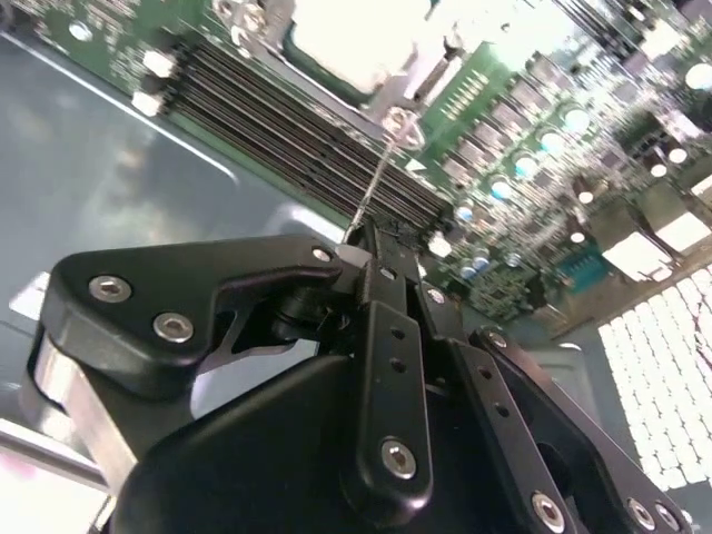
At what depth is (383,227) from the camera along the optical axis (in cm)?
14.8

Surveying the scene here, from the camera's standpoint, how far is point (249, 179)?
0.221m

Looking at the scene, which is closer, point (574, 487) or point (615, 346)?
point (574, 487)

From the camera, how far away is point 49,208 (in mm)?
249

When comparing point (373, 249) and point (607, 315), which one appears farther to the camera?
point (607, 315)

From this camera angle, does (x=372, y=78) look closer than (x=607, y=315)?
Yes

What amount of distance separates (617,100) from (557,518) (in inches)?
6.59

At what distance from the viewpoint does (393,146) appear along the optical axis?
0.201m

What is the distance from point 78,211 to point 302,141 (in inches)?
5.41

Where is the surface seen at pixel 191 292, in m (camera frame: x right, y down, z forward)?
(-0.029, 0.005, 0.078)

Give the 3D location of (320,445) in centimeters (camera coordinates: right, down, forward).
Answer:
(-0.5, 2.7, 6.7)

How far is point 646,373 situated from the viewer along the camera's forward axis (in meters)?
0.174

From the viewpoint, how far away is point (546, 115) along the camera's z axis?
0.182 metres

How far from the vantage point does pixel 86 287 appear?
0.222ft

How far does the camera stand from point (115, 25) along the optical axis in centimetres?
18.7

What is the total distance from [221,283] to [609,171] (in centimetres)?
18.1

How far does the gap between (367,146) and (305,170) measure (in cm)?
3.4

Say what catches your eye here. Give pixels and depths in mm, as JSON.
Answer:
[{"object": "locking lever", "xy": [381, 171], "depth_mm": 208}]
